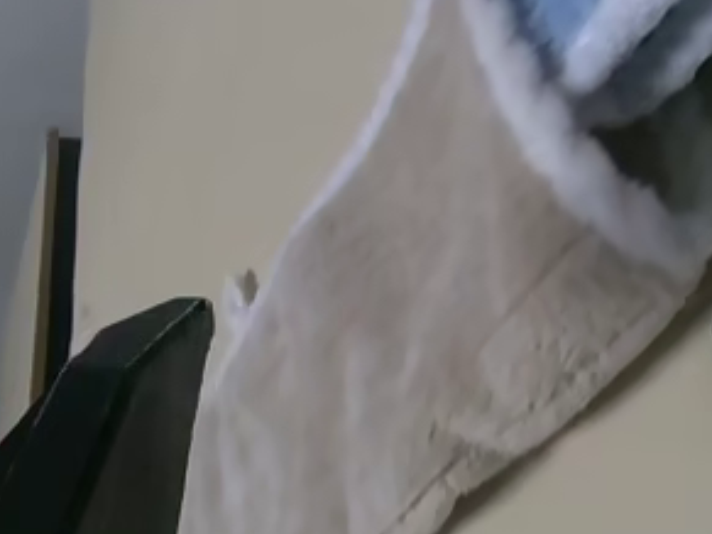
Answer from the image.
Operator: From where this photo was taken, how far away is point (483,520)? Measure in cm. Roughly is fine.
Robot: Around 22 centimetres.
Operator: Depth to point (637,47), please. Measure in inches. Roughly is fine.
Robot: Around 6 inches.
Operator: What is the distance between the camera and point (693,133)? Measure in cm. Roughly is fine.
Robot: Around 15 centimetres.
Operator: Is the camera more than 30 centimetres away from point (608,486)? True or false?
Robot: False.
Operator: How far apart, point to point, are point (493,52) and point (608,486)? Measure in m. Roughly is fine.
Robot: Around 0.08 metres.
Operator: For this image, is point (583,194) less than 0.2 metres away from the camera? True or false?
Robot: True.
